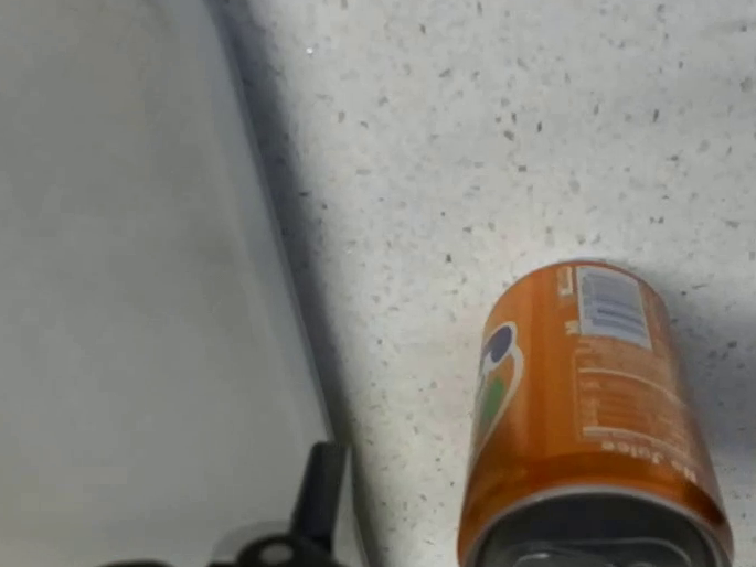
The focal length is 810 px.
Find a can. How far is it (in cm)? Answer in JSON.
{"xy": [593, 523], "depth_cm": 15.7}
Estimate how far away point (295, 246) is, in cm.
24.5
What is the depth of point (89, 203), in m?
0.243
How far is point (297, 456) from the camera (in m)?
0.286
